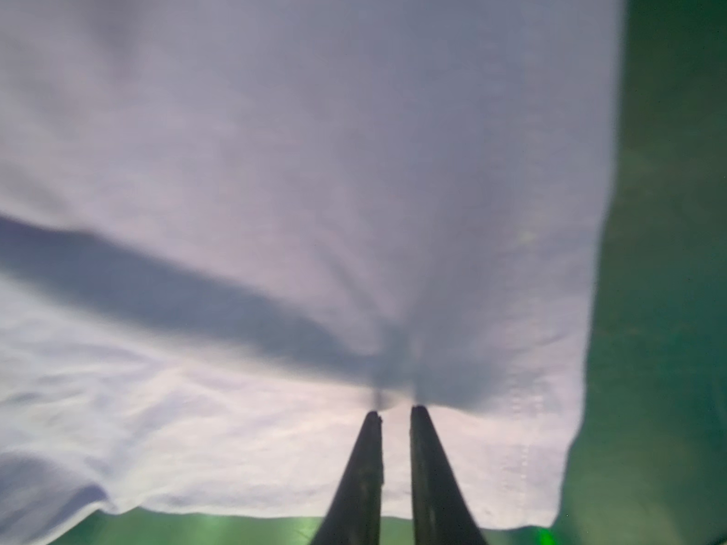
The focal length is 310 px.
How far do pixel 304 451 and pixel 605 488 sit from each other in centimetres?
12.5

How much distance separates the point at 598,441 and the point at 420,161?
0.12 m

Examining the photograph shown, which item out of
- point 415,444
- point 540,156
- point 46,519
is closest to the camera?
point 540,156

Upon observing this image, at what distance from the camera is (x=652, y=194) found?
60mm

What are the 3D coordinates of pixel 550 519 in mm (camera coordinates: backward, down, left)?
(-143, 108, -88)

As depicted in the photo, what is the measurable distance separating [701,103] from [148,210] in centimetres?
11.2

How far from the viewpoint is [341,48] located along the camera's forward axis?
5.2cm

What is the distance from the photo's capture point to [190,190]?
0.224ft

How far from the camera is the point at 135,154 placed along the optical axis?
6.5cm

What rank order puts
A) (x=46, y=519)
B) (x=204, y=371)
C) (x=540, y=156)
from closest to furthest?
(x=540, y=156) → (x=204, y=371) → (x=46, y=519)

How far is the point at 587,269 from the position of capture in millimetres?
71

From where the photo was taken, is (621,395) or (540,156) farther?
(621,395)

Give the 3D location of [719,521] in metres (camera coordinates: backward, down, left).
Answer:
(-0.133, 0.106, -0.162)

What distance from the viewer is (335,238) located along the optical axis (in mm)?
74

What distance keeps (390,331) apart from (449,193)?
4.1 centimetres

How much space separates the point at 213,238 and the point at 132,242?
0.02 meters

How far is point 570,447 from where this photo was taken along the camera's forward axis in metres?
0.11

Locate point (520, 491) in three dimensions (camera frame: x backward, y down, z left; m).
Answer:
(-0.131, 0.087, -0.067)

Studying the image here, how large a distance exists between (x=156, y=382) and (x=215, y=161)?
0.08 metres

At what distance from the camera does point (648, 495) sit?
12.5cm

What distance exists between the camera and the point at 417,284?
7.8cm

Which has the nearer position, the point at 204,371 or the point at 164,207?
the point at 164,207
